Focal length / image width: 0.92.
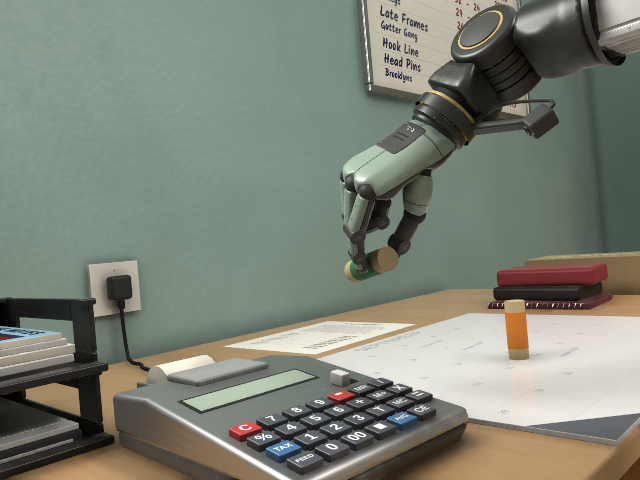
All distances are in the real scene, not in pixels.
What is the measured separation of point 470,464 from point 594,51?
0.346 metres

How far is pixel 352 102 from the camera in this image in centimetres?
146.0

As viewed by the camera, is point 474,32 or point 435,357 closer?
point 474,32

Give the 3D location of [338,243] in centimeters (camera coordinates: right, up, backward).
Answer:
(4.3, -0.8, -139.0)

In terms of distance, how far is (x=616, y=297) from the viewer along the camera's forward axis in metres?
1.218

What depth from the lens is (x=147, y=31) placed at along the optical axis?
1059 mm

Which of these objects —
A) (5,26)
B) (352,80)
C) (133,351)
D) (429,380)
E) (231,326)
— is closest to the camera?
(429,380)

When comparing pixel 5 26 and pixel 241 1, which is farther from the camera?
pixel 241 1

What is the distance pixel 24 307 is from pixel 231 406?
329 millimetres

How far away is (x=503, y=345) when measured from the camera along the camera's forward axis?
0.806 metres

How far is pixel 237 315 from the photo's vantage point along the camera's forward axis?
1.164m

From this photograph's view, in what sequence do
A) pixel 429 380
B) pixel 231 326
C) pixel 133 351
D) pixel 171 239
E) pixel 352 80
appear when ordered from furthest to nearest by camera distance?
pixel 352 80, pixel 231 326, pixel 171 239, pixel 133 351, pixel 429 380

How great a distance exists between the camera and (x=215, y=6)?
3.849ft

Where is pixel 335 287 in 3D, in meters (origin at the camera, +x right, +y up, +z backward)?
(0.036, -0.110, -1.373)

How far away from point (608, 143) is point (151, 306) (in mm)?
2300

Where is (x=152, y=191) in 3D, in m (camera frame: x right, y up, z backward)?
(-0.295, 0.085, -1.046)

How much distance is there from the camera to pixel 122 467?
47.7 centimetres

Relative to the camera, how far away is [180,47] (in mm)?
1108

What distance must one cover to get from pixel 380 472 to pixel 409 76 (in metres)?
1.384

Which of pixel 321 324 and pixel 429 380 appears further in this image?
pixel 321 324

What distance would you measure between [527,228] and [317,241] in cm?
108.4

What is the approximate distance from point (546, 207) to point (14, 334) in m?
2.055

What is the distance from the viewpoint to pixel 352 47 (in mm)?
1474
